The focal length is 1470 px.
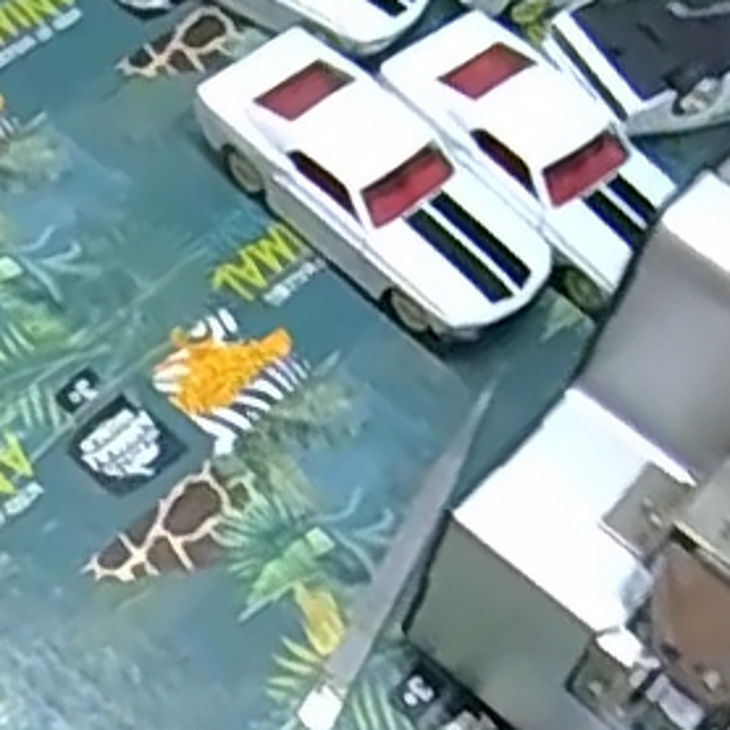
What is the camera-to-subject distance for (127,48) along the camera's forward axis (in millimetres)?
544

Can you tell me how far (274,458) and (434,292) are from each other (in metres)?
0.07

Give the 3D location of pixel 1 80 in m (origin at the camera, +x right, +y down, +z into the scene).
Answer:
(-0.130, -0.102, 0.528)

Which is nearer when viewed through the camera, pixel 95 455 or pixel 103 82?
pixel 95 455

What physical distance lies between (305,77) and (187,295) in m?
0.08

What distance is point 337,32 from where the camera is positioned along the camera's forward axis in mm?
538

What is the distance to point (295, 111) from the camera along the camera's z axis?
49.3 centimetres

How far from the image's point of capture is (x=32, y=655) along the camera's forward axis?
1.348ft

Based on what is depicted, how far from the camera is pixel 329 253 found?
492 millimetres

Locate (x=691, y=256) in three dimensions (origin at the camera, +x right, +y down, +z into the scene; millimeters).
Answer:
(75, -25, 340)

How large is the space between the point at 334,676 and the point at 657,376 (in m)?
0.12

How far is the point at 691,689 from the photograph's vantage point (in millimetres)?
348

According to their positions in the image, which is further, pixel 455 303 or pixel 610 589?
pixel 455 303

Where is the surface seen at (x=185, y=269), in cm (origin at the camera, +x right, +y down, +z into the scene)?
(-6.0, -3.2, 49.0)

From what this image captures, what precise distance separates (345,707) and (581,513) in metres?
0.10

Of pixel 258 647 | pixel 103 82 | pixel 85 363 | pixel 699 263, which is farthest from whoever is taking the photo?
pixel 103 82

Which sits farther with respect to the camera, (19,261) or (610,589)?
(19,261)

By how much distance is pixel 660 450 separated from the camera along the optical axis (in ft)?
1.25

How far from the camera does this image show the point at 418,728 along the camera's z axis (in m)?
0.41

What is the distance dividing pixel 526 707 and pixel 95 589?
0.13m

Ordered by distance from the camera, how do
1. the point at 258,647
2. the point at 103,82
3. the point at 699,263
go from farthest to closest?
the point at 103,82, the point at 258,647, the point at 699,263

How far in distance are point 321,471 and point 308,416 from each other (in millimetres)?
20

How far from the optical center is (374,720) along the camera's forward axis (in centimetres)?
41.2
